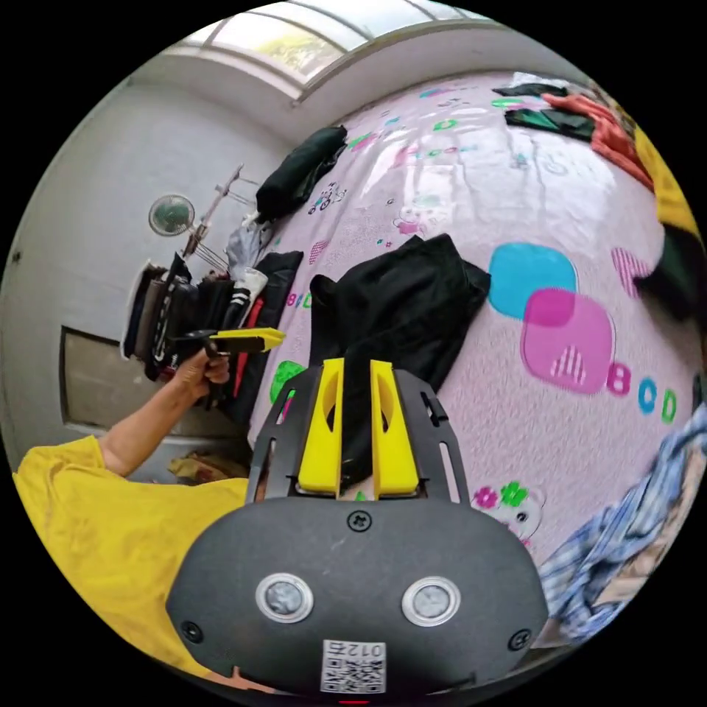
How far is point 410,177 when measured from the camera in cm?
38.0

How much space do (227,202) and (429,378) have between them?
183.4 cm

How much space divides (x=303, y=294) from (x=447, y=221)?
37.2cm

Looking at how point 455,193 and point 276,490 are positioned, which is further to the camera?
point 455,193

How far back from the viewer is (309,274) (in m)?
0.53

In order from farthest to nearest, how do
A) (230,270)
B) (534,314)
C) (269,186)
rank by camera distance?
1. (230,270)
2. (269,186)
3. (534,314)

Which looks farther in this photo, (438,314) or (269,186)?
(269,186)

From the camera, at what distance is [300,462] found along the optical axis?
0.06m

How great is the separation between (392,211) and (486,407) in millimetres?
432

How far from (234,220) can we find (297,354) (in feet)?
5.13

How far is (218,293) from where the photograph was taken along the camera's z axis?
19.34 inches

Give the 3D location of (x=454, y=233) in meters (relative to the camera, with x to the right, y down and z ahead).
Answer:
(0.168, -0.211, 0.285)

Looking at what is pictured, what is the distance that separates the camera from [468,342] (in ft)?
0.81

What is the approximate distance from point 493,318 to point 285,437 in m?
0.27

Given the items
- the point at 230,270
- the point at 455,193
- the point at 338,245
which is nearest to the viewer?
the point at 455,193

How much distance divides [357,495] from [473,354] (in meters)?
0.27

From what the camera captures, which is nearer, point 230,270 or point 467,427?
point 467,427

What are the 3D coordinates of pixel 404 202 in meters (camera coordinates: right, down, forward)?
(0.110, -0.347, 0.372)

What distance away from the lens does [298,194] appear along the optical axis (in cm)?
70.3

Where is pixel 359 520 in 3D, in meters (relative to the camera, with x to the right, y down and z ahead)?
(0.001, 0.043, 0.046)

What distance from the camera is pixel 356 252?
425 millimetres

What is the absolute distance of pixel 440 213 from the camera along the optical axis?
12.24 inches

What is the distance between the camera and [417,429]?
76 millimetres
